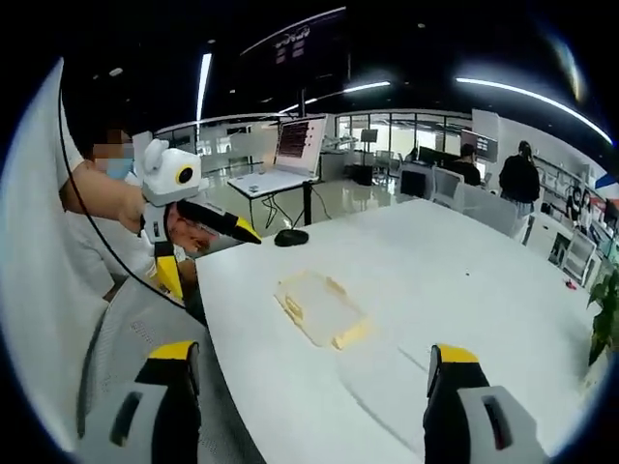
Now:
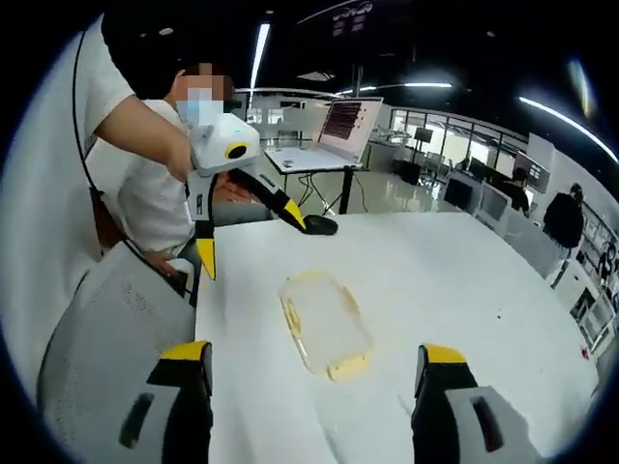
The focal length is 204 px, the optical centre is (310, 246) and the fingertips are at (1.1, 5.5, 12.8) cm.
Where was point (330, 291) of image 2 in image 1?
[318, 283]
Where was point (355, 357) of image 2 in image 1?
[353, 327]
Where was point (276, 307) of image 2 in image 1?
[275, 307]
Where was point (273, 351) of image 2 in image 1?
[283, 339]
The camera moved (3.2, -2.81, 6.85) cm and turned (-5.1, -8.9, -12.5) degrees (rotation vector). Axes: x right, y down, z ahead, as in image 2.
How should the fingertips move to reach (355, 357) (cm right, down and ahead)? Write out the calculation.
In image 1: (353, 327)
Lens distortion: too large to triangulate
Depth ~ 25.2 cm
Right of the camera ~ 6.3 cm
Down from the camera ~ 15.6 cm
Offset = (right, down, depth) - fingertips = (6.3, 15.6, 25.2) - (1.1, 5.5, 12.8) = (5.2, 10.1, 12.4) cm
Would closing now pinch that exact spot? no
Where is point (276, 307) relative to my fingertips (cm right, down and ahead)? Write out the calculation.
In image 1: (275, 307)
Lens distortion: small
With the camera's turn undone = (275, 307) rotated by (5.1, 8.9, 12.5) degrees = (297, 282)
Disparity in y = 282 - 307 = -25 px
Pixels from centre = 282 - 246 = 36 px
Depth = (focal length * move down - pixels from centre * move ahead) / disparity = (204 * (-2.81) - 36 * 6.85) / (-25) = (-573.24 - 246.6) / (-25) = -819.84 / (-25) = 32.8 cm
Right of the camera ~ -5.7 cm
Down from the camera ~ 10.3 cm
Offset = (right, down, depth) - fingertips = (-5.7, 10.3, 32.8) - (1.1, 5.5, 12.8) = (-6.8, 4.8, 20.0) cm
Would closing now pinch that exact spot? no
